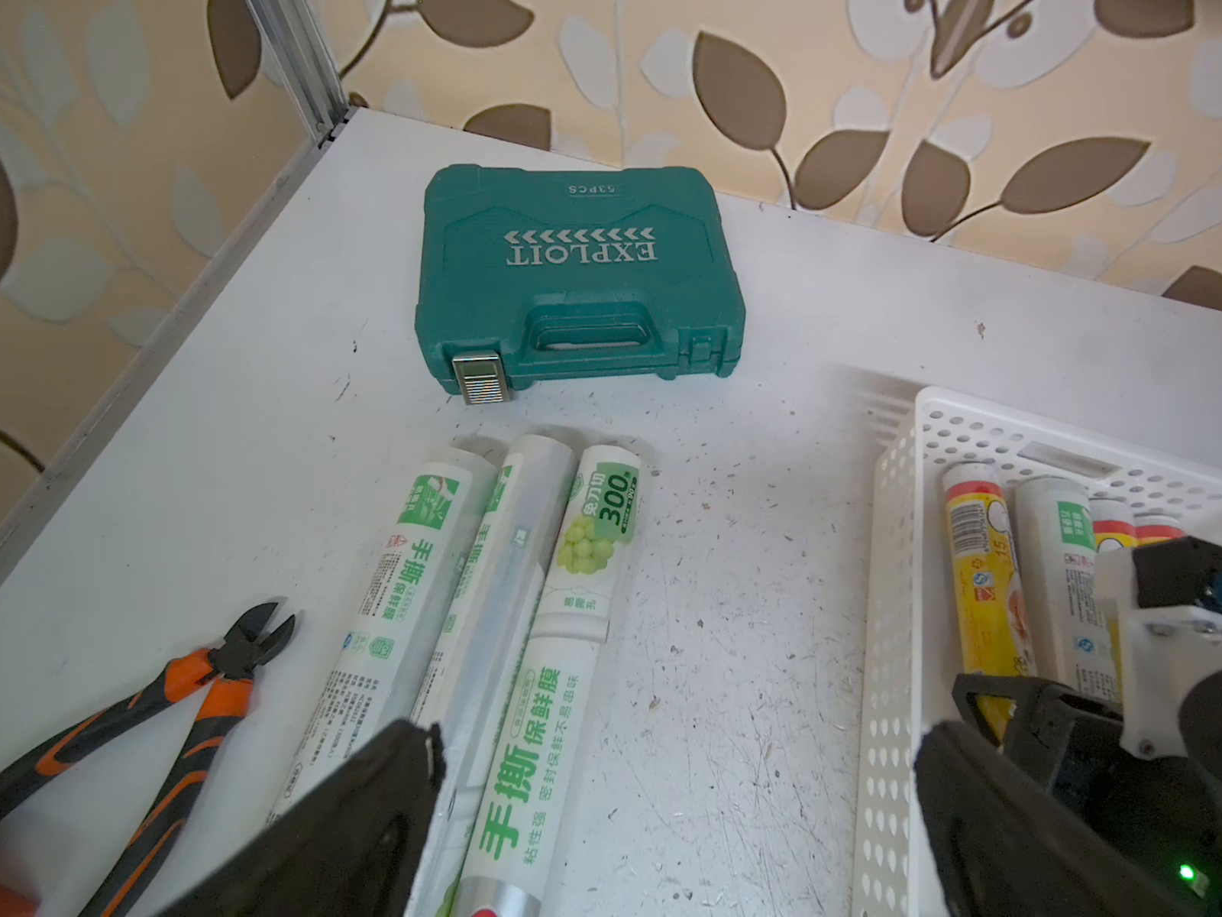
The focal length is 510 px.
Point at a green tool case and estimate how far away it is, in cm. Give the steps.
Position in the image: (583, 278)
Endpoints: (419, 284), (738, 284)
Apparent span = 738 - 419 = 319 px
Physical span: about 24.0 cm
Depth = focal length * physical span / apparent span = 510 * 24.0 / 319 = 38.4 cm
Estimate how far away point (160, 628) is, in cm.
30.4
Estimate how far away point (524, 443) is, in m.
0.334
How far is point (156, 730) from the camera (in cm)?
28.2
